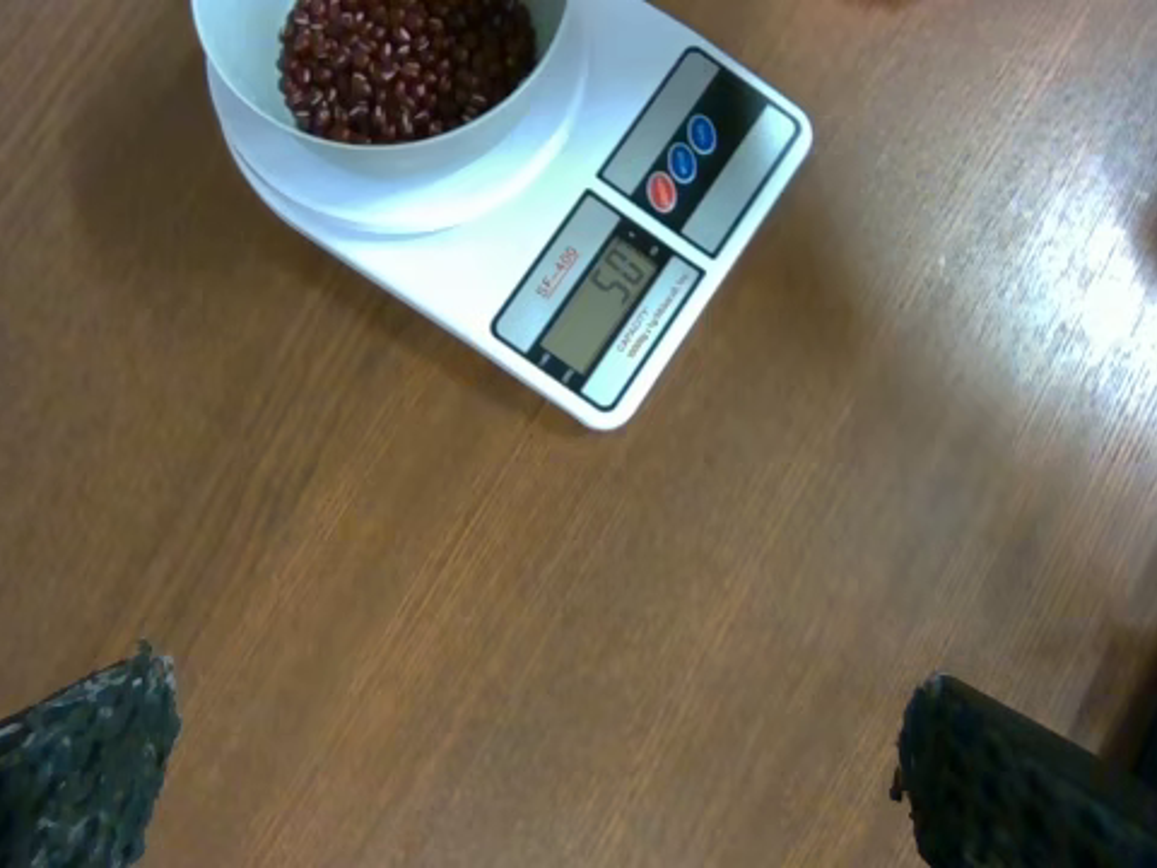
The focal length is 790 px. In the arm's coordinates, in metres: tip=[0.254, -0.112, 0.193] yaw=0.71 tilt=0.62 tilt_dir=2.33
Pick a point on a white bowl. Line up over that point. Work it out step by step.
White bowl: at (237, 51)
Where the gripper would land: (565, 612)
Offset right in the picture ≈ -0.108 m
Offset up in the picture ≈ 0.181 m
Picture right, in the arm's axes = (cos(yaw), sin(yaw)) = (cos(0.71), sin(0.71)) = (0.758, 0.652)
Picture up, in the arm's axes = (-sin(yaw), cos(yaw)) = (-0.652, 0.758)
Move = offset right × picture right + offset up × picture up = -0.108 × (0.758, 0.652) + 0.181 × (-0.652, 0.758) = (-0.200, 0.067) m
Target = tip + move = (0.254, -0.112) + (-0.200, 0.067) = (0.054, -0.045) m
Length of the move = √((-0.200)² + 0.067²) = 0.211 m
Lined up to begin with (within 0.02 m)? 0.211 ≥ 0.02, so no
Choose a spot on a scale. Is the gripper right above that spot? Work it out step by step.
Scale: at (558, 249)
Where the gripper would land: (565, 612)
Offset right in the picture ≈ -0.004 m
Offset up in the picture ≈ 0.135 m
Picture right, in the arm's axes = (cos(yaw), sin(yaw)) = (cos(0.71), sin(0.71)) = (0.758, 0.652)
Picture up, in the arm's axes = (-sin(yaw), cos(yaw)) = (-0.652, 0.758)
Move = offset right × picture right + offset up × picture up = -0.004 × (0.758, 0.652) + 0.135 × (-0.652, 0.758) = (-0.091, 0.100) m
Target = tip + move = (0.254, -0.112) + (-0.091, 0.100) = (0.163, -0.012) m
Length of the move = √((-0.091)² + 0.100²) = 0.135 m
Lined up (within 0.02 m)? 0.135 ≥ 0.02, so no
